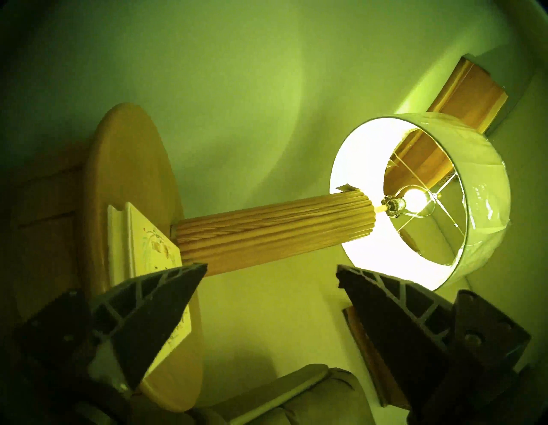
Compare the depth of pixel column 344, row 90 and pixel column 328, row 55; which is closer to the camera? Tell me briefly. Pixel column 328, row 55, I think.
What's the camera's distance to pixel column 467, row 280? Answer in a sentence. It's roughly 55.0 in from the lens.
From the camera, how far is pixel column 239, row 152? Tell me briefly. Maybe 27.0 in.
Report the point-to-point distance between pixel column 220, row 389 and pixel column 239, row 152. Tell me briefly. Roughly 41.3 in.
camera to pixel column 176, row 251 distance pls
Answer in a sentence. That's 12.0 in.
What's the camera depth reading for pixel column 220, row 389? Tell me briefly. Looks like 33.4 in.
